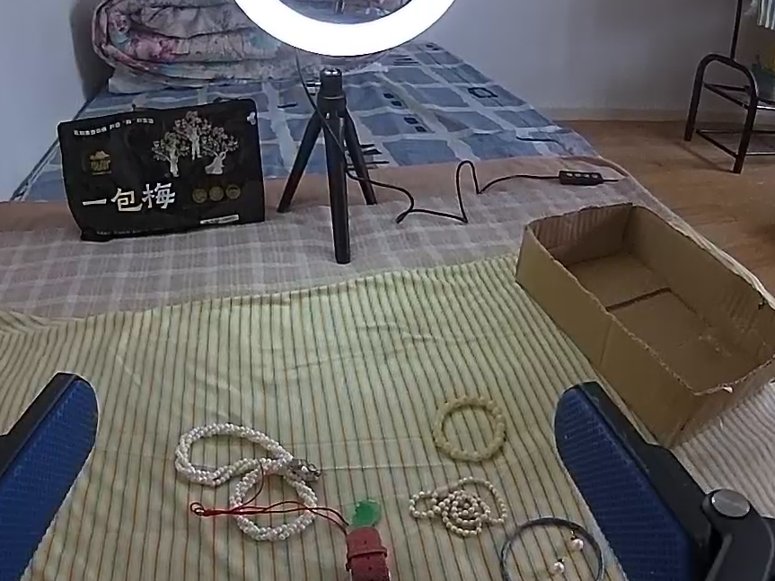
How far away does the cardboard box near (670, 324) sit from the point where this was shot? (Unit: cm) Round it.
around 46 centimetres
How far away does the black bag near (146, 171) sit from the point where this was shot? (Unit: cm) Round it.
around 62 centimetres
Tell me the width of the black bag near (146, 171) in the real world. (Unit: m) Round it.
around 0.14 metres
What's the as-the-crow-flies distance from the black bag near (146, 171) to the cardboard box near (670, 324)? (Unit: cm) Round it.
around 59 centimetres
